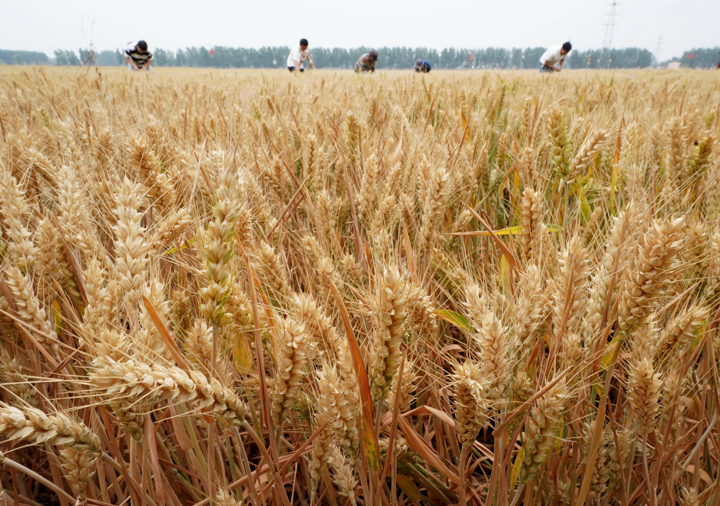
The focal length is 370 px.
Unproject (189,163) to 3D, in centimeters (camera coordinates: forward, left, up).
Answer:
(125, 57, 30)

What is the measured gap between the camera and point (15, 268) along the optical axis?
77 cm

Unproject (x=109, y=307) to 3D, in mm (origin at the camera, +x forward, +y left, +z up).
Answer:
(742, 501, -108)

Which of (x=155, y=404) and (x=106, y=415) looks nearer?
(x=155, y=404)

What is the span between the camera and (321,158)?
5.44 feet

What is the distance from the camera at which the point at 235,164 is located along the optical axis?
111cm

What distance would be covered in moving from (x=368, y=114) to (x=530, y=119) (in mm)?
1088

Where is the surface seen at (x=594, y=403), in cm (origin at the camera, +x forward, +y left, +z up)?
(107, -68, -44)

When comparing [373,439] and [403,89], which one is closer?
[373,439]

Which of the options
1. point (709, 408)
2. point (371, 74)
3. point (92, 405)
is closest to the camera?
point (92, 405)

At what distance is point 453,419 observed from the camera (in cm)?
105

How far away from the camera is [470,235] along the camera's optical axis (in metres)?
1.47

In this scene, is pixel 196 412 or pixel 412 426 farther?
pixel 412 426

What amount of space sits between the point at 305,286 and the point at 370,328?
0.29 metres

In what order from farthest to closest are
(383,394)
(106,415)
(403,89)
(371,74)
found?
(371,74) → (403,89) → (106,415) → (383,394)

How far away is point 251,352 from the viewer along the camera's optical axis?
0.93 meters

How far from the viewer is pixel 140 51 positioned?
1359 cm

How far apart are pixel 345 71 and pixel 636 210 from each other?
17692 mm

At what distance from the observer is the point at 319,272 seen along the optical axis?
0.96m

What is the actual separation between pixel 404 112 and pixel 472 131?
1.98 ft

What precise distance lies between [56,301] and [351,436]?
0.99 metres

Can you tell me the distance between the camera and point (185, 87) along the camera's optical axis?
15.0 ft

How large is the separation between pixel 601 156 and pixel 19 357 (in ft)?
8.72
